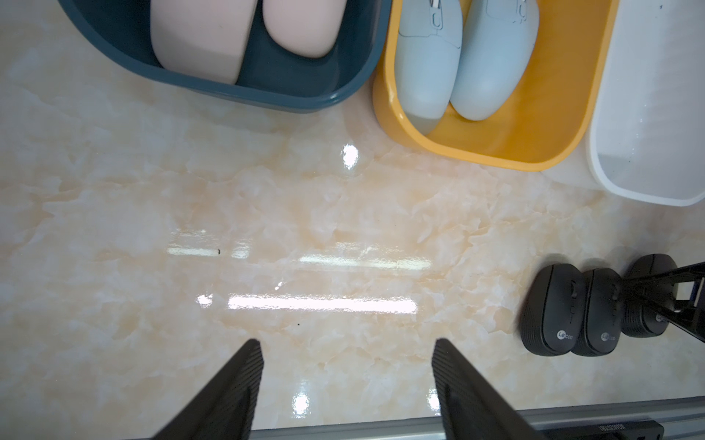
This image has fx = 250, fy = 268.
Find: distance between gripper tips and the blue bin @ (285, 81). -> ~18.6 centimetres.
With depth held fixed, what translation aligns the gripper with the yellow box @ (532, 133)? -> 15.9 centimetres to the right, then 5.1 centimetres up.
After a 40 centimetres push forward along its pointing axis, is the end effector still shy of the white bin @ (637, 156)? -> No.
